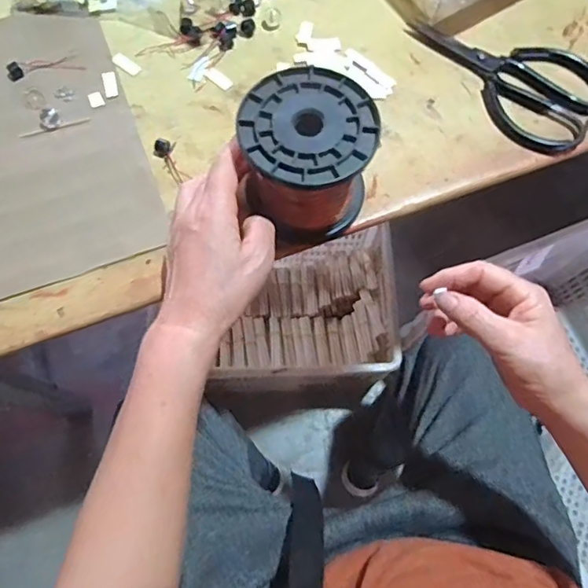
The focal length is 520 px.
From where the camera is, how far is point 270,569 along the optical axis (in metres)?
0.503

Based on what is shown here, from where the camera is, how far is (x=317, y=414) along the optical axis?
3.623 ft

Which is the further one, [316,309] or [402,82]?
[316,309]

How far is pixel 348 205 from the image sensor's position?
0.413 metres

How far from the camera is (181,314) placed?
1.084 feet

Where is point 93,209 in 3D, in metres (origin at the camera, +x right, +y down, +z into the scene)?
(-0.166, -0.070, 0.426)

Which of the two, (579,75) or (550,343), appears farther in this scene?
(579,75)

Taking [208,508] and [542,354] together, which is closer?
[542,354]

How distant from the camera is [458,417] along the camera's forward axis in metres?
0.616

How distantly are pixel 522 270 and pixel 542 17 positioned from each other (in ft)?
1.702

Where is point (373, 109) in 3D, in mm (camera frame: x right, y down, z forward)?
(54, -127, 356)

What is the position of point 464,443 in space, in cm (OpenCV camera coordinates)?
(19.2, 16.9, 58.2)

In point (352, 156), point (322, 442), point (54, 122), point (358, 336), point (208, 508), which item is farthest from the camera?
point (322, 442)

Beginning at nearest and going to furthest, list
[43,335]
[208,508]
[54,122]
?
[43,335]
[54,122]
[208,508]

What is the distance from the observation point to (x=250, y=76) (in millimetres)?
471

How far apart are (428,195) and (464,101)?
110mm

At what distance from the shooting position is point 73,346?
1.131 m

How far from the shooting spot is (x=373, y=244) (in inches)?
42.25

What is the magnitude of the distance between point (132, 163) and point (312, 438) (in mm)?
788

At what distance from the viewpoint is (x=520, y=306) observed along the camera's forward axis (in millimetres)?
371

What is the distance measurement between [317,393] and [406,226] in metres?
0.444

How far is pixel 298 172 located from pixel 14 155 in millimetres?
265

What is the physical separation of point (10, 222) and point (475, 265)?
0.370 meters
